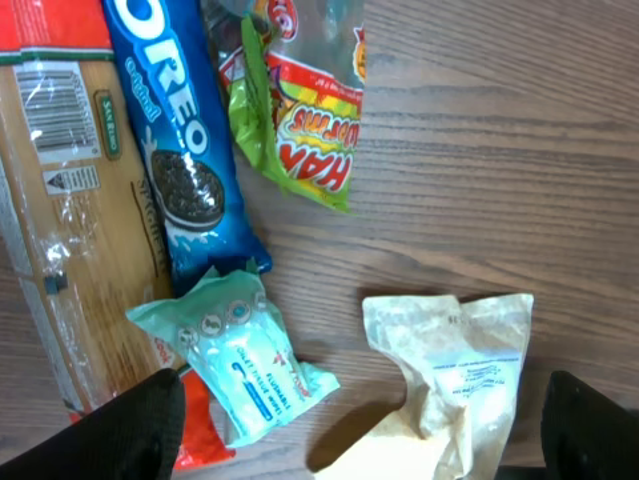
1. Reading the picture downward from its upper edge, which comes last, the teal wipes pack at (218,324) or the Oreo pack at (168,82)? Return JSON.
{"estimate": "the teal wipes pack"}
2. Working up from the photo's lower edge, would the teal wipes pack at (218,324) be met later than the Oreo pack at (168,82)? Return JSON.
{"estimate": "no"}
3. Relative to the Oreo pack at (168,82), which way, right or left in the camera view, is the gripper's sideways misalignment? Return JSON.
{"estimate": "right"}
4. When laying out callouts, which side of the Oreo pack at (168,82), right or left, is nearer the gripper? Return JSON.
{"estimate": "right"}
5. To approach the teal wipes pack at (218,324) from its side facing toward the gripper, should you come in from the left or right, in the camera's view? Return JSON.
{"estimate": "right"}
